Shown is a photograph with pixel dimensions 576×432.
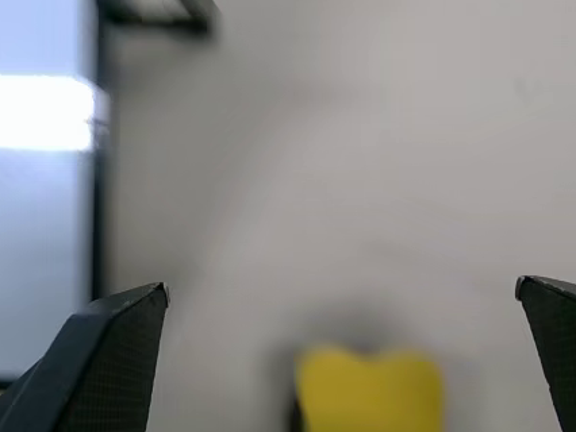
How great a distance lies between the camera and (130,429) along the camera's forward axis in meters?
0.079

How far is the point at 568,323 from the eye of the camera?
86mm

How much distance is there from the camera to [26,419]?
5.9 cm

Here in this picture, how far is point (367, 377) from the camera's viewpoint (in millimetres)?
131

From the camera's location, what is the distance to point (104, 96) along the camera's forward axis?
13.3 cm

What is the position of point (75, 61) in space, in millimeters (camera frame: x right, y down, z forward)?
(-52, -37, 131)

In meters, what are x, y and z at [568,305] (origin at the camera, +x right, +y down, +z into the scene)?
(0.046, 0.015, 0.086)

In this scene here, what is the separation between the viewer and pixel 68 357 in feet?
0.221

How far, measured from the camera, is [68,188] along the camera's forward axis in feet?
0.426

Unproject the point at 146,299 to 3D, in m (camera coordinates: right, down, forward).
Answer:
(-0.024, 0.014, 0.090)

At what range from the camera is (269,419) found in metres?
0.143

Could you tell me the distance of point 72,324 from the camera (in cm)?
7.4
